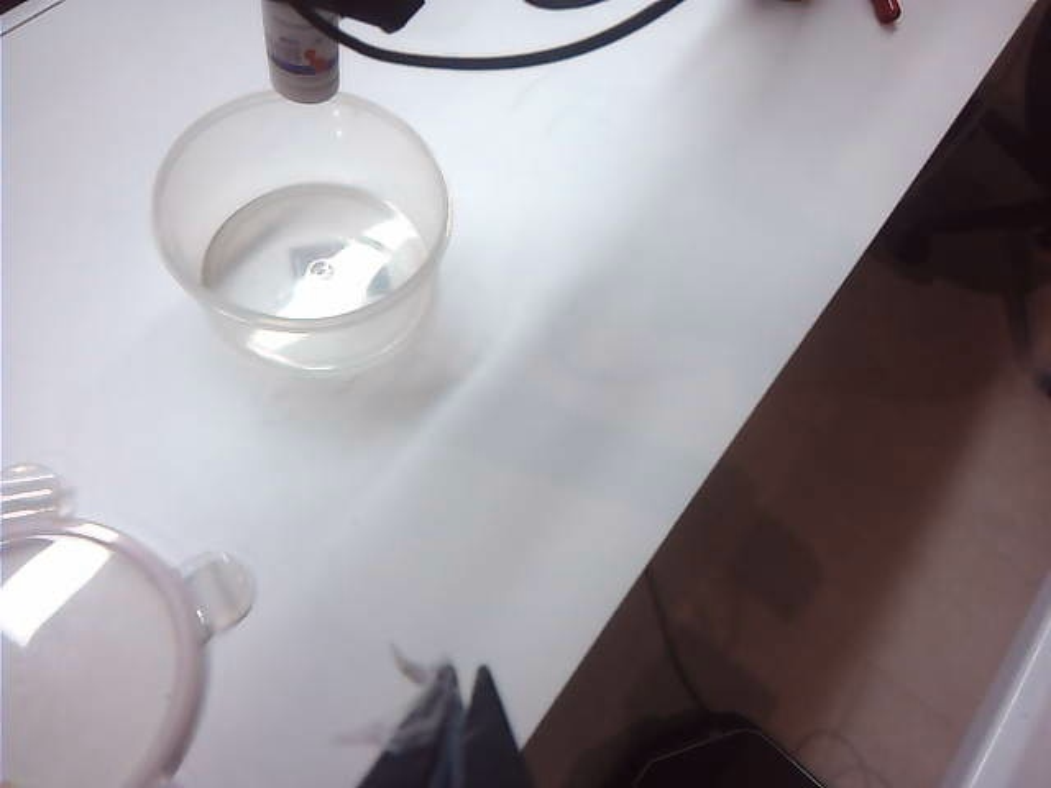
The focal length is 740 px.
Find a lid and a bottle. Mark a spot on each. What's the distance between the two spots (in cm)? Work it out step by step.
Lid: pixel (104, 627), depth ≈ 36.6 cm
Bottle: pixel (301, 53), depth ≈ 30.2 cm
Offset in the image plane ≈ 27.7 cm
Depth offset = 36.6 - 30.2 = 6.4 cm
Straight-line distance = sqrt(offset in the image plane^2 + depth offset^2) = sqrt(27.7^2 + 6.4^2) = 28.4 cm
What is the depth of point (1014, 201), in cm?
151.6
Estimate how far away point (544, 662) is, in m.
0.40
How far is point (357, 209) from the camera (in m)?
0.49
